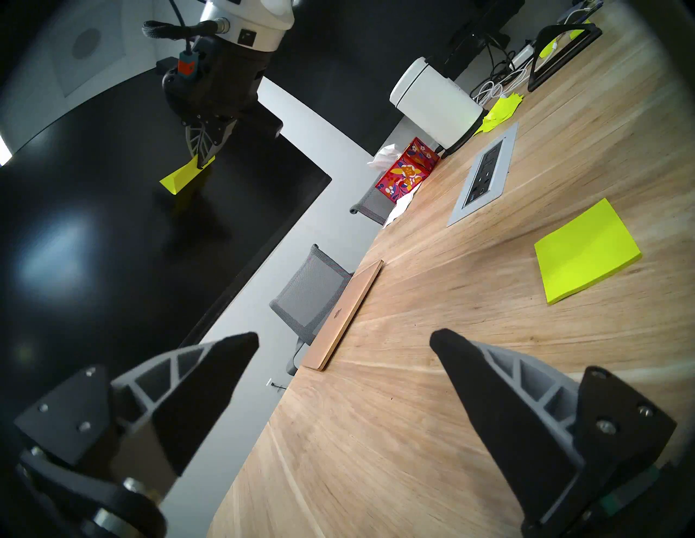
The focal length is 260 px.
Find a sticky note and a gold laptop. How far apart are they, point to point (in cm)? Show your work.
Sticky note: at (594, 245), depth: about 17.4 cm
Gold laptop: at (324, 344), depth: about 60.8 cm
Gap in the image plane: about 31.2 cm
Depth gap = 60.8 - 17.4 = 43.4 cm
Straight-line distance = sqrt(gap in the image plane^2 + depth gap^2) = sqrt(31.2^2 + 43.4^2) = 53.5 cm
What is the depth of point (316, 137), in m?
2.536
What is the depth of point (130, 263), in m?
0.264
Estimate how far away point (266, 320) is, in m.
2.376
